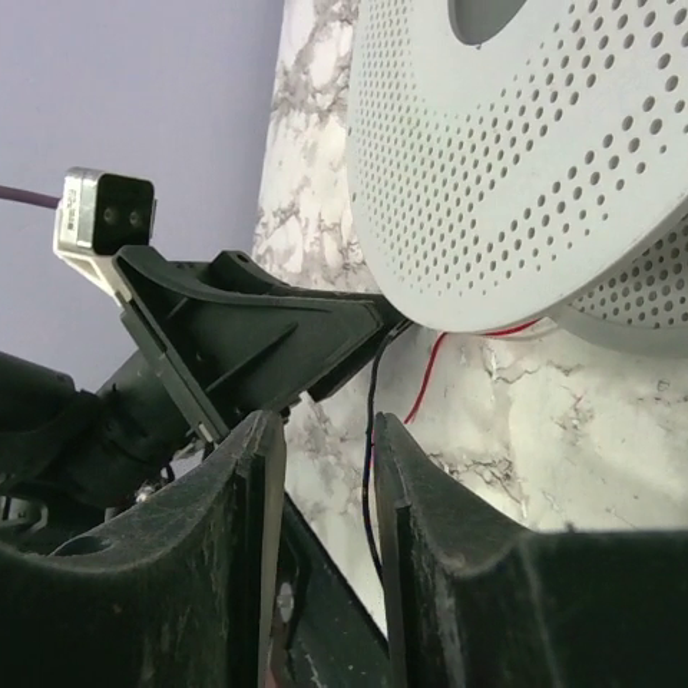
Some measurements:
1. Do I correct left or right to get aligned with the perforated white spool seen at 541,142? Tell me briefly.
Right!
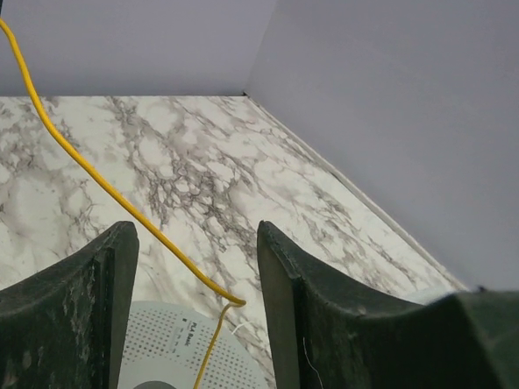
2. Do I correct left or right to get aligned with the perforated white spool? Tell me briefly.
Left!
